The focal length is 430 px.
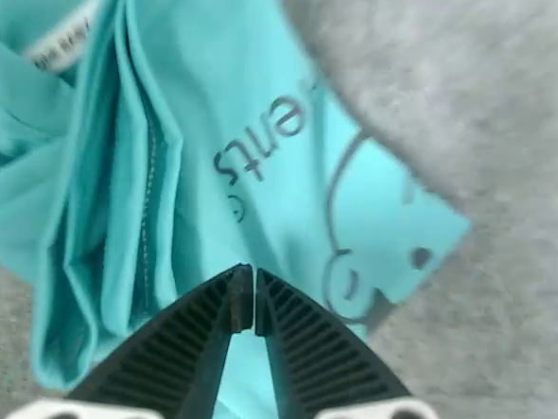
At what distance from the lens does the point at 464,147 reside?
0.566ft

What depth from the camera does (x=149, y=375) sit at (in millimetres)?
84

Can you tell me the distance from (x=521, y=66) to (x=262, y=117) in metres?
0.105

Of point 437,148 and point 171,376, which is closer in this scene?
point 171,376

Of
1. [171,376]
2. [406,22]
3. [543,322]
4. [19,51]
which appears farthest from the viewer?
[543,322]

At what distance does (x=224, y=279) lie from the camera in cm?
12.1

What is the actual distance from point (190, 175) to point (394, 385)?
0.100 metres

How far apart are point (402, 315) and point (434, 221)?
4.3 cm

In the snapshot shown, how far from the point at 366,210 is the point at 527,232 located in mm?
72

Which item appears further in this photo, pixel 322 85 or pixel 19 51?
pixel 322 85

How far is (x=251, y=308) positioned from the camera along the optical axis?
12.0 centimetres

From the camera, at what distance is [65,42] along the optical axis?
0.131 meters

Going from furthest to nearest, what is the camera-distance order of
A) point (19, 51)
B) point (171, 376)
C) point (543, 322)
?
point (543, 322) > point (19, 51) > point (171, 376)

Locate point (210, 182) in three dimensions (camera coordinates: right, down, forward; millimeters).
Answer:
(-25, -10, 156)

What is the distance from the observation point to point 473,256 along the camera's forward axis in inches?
7.19

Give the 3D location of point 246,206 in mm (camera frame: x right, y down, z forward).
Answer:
(-12, -1, 161)

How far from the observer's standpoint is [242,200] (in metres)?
0.160

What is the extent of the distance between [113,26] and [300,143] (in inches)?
2.84

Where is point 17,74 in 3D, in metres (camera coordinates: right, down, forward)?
(-0.080, -0.041, 0.131)

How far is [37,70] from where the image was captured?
132mm

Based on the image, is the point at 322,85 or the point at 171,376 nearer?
the point at 171,376

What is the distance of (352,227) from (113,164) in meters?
0.093

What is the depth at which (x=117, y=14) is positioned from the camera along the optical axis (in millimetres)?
132
